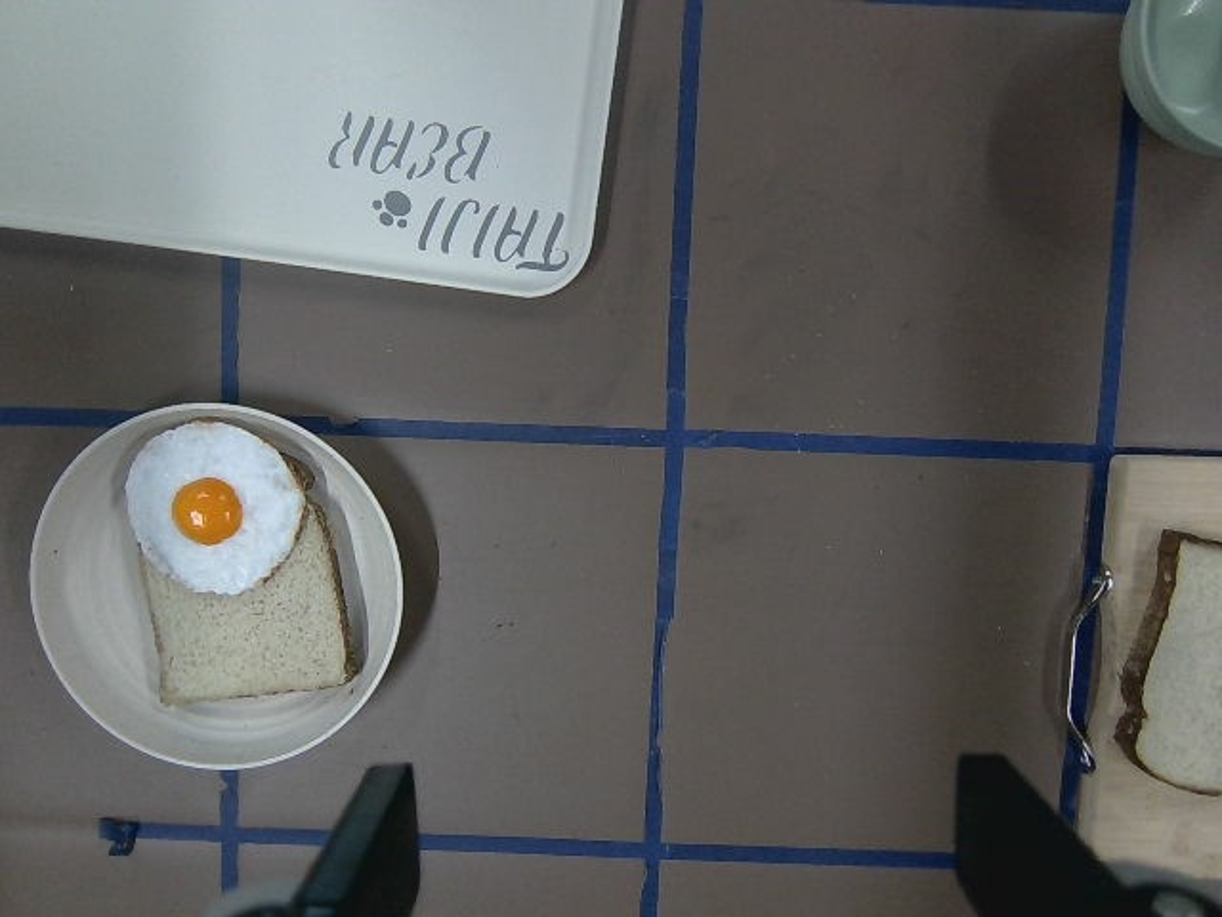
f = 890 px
1. If a gripper is opened to exactly fit the plate at pixel x=86, y=587 and then used on the fried egg at pixel x=214, y=495, would the opening be too wide or too narrow?
too wide
2. Which would be less likely to stick out past the edges of a small coaster if placed on it, the fried egg at pixel x=214, y=495 or the plate at pixel x=86, y=587?
the fried egg
3. Which way should the camera pan to push the fried egg at pixel x=214, y=495 further from the centre of the view, left or right?
right
4. Should the camera pan right to bring the plate at pixel x=86, y=587 to the centre of the shot?
no
